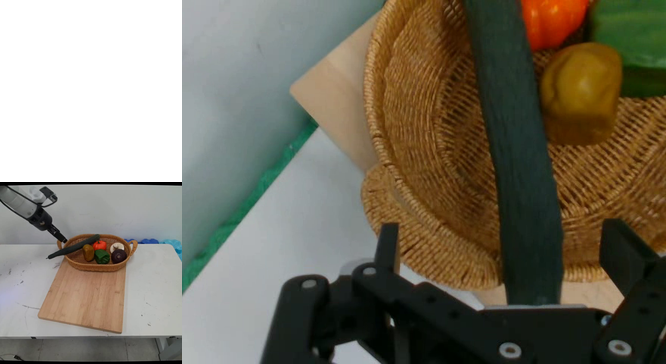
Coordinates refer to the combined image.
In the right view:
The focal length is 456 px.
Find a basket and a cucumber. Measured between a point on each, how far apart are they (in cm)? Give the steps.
Basket: at (431, 152), depth ≈ 37.0 cm
Cucumber: at (517, 166), depth ≈ 27.1 cm
Gap across the image ≈ 5.2 cm
Depth gap = 37.0 - 27.1 = 9.9 cm
Total distance = √(gap across the image² + depth gap²) = √(5.2² + 9.9²) = 11.2 cm
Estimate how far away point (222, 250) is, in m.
0.392
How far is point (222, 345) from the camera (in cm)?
37.1
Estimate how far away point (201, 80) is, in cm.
48.5
